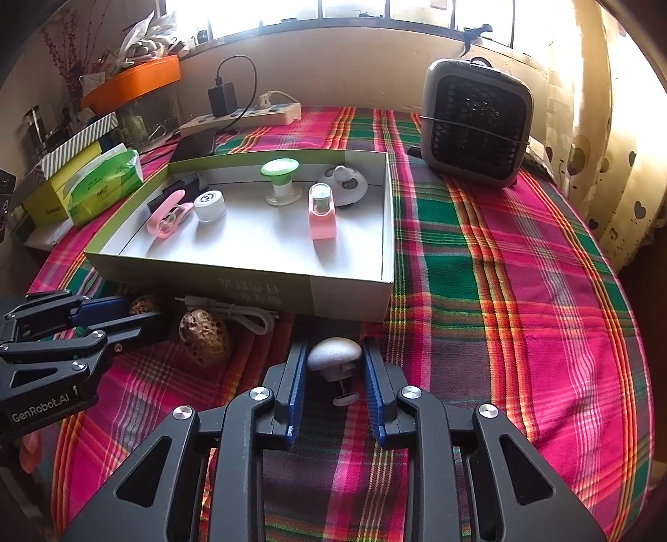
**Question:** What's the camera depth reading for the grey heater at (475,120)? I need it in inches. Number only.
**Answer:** 7.3

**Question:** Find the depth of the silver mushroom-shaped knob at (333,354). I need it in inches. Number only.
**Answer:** 4.1

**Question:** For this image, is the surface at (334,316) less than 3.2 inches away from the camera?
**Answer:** no

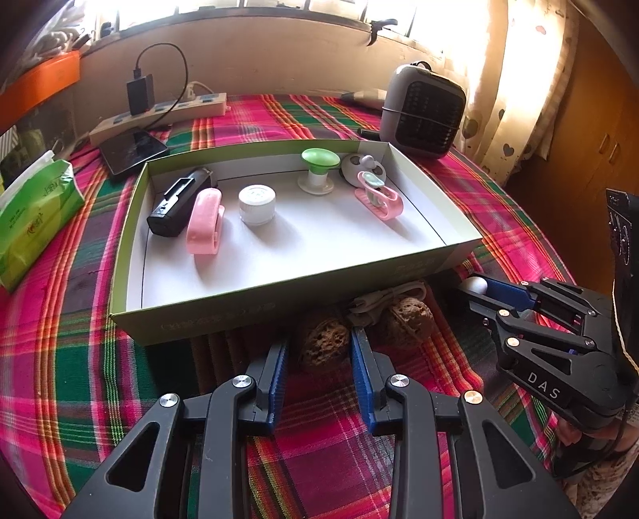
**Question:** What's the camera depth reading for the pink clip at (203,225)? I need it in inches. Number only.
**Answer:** 5.4

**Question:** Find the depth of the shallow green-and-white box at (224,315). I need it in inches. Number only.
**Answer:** 4.3

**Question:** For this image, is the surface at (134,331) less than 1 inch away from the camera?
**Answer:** no

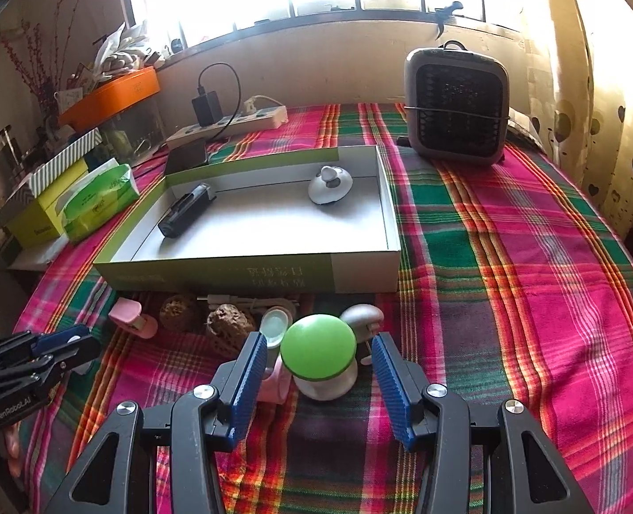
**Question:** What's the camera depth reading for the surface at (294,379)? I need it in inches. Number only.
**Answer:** 5.1

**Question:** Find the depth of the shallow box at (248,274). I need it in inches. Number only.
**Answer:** 6.3

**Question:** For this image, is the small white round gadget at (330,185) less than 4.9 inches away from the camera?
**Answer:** no

